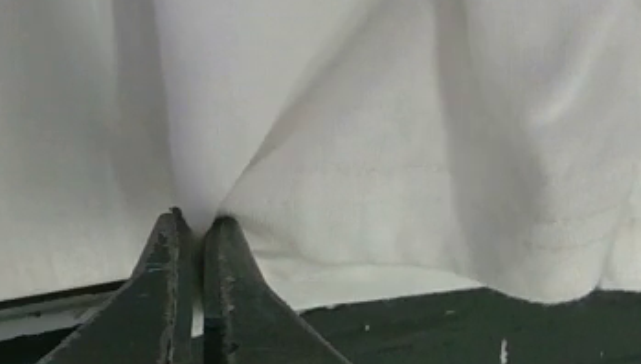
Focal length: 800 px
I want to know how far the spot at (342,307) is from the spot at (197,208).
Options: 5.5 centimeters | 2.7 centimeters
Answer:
5.5 centimeters
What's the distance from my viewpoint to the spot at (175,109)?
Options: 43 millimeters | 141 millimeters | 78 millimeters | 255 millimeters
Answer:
141 millimeters
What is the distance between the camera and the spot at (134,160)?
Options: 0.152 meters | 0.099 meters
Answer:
0.152 meters
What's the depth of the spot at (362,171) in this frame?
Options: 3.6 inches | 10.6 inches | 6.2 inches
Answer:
6.2 inches
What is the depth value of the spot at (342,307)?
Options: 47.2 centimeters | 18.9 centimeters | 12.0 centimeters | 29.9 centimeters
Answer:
18.9 centimeters
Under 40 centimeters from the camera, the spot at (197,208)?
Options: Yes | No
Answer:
Yes
